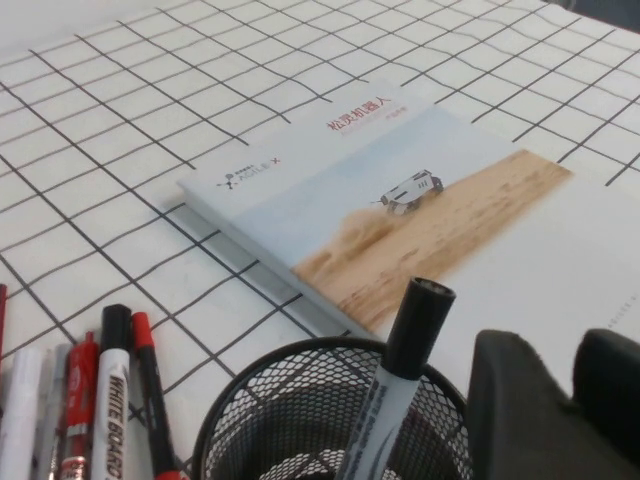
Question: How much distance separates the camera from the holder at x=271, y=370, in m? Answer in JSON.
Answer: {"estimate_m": 0.232}

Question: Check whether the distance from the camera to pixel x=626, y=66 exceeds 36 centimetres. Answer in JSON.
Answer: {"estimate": true}

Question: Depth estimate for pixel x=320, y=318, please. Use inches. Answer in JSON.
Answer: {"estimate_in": 13.6}

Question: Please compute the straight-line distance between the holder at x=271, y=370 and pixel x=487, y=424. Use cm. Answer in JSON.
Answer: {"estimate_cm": 14.3}

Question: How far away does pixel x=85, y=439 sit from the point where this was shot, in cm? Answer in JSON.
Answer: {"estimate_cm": 28.0}

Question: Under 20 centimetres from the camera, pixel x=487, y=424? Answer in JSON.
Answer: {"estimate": true}

